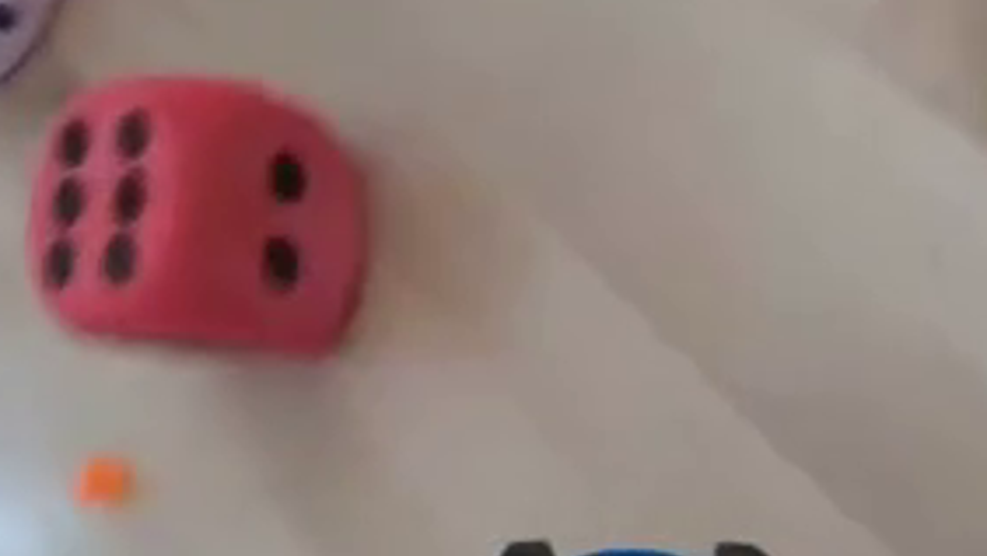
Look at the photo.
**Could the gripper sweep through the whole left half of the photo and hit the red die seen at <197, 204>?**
yes

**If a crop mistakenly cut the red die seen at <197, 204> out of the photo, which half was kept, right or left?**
right

